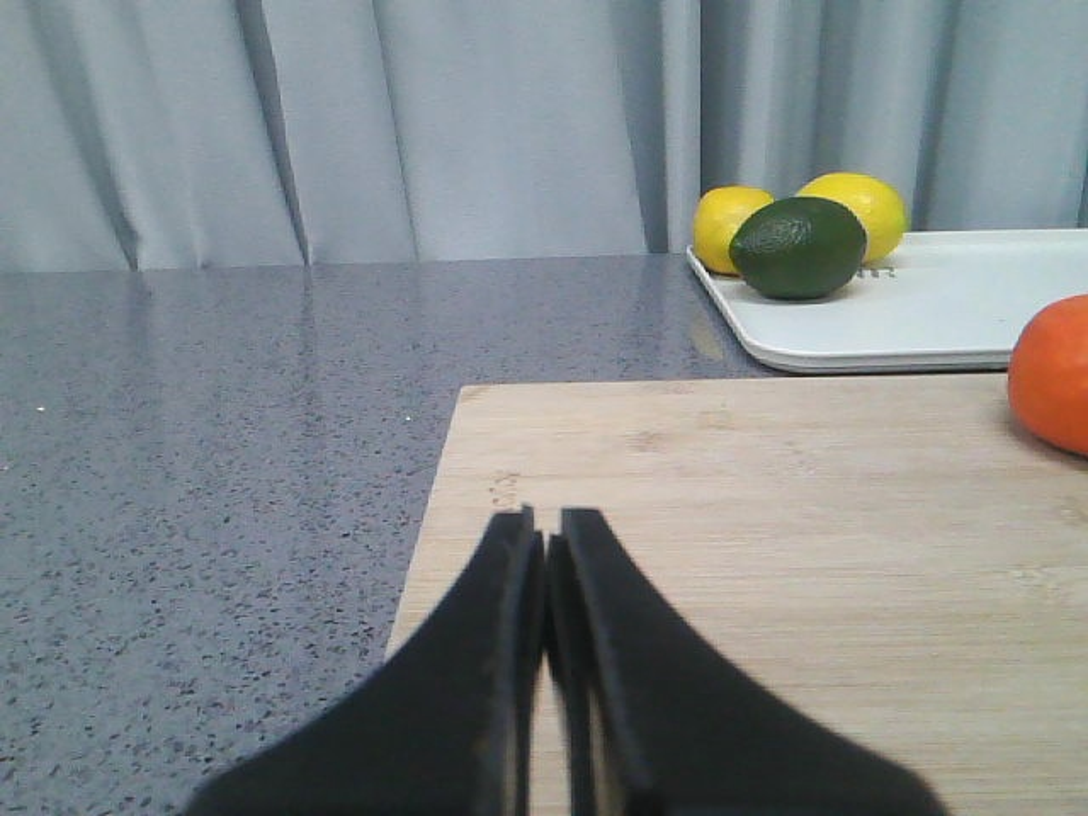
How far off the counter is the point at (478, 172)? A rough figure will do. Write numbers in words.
seven centimetres
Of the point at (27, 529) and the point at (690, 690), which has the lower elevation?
the point at (27, 529)
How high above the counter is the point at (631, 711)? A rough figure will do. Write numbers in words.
eleven centimetres
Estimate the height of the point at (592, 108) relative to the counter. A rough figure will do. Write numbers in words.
twelve centimetres
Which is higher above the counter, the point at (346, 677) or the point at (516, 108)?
the point at (516, 108)
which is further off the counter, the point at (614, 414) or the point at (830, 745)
the point at (830, 745)
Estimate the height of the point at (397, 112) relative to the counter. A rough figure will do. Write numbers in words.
twelve centimetres
